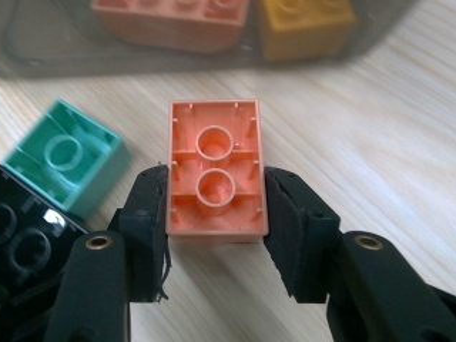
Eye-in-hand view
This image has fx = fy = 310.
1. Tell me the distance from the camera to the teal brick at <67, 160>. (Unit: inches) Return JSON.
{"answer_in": 4.6}
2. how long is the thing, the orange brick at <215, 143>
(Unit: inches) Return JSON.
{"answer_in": 1.7}
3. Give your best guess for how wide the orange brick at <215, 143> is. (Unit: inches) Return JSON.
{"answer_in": 1.1}
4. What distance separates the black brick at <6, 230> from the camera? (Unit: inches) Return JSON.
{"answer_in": 4.1}
